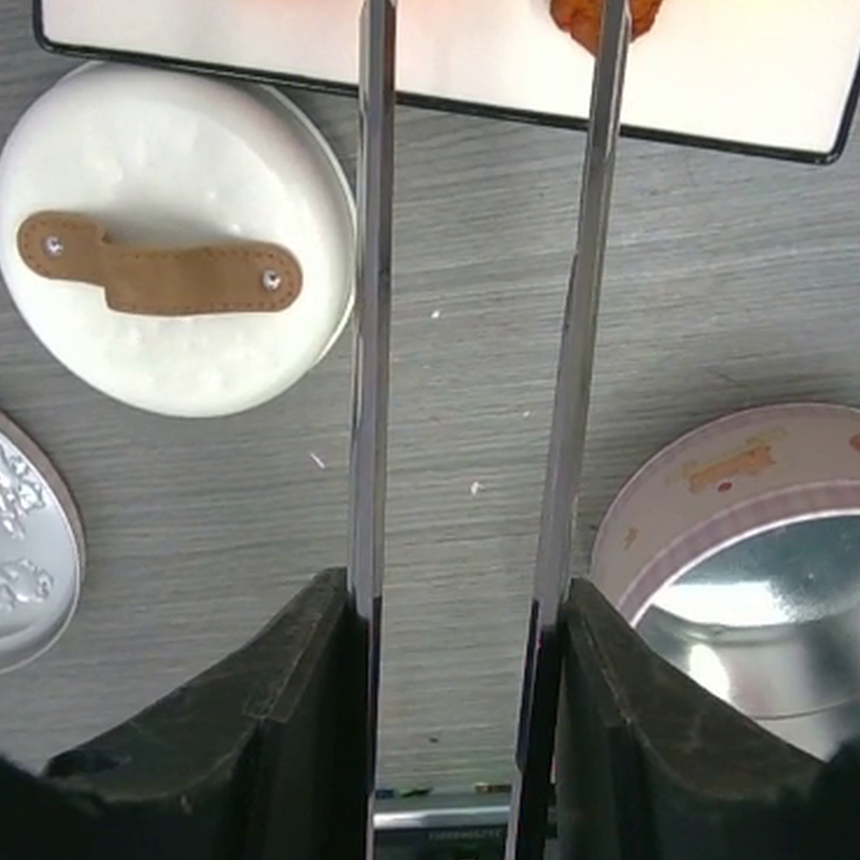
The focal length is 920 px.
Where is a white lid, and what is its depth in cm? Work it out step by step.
Location: (173, 269)
Edges: (173, 75), (173, 413)
Apparent size = 413 - 75 = 338 px
Physical size ≈ 10.0 cm
Depth = focal length * physical size / apparent size = 920 * 10.0 / 338 = 27.2 cm
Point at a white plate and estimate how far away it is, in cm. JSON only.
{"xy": [739, 64], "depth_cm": 23.3}
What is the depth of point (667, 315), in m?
0.289
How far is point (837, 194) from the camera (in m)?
0.267
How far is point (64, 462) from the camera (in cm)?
33.2
